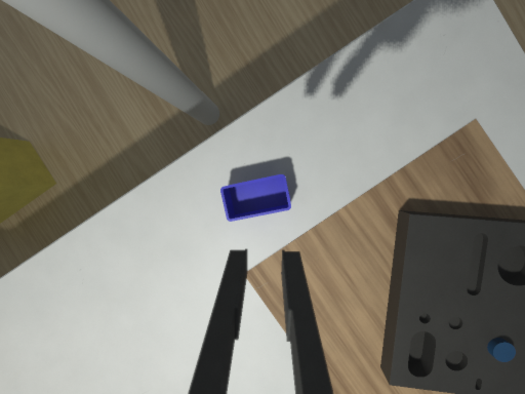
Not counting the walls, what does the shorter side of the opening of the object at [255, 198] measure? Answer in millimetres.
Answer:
31
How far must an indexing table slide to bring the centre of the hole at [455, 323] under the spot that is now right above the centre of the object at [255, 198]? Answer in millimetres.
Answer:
233
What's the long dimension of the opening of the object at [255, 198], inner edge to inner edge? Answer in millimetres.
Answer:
61
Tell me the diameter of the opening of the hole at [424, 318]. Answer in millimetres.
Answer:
10
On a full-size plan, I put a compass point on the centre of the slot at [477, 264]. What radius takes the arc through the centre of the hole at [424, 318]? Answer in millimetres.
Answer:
72
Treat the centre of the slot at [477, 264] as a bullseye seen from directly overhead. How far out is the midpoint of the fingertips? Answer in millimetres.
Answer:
199
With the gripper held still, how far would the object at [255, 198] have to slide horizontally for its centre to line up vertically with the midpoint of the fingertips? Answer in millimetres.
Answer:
25
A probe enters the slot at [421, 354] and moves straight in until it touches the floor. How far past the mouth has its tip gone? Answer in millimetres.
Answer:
21
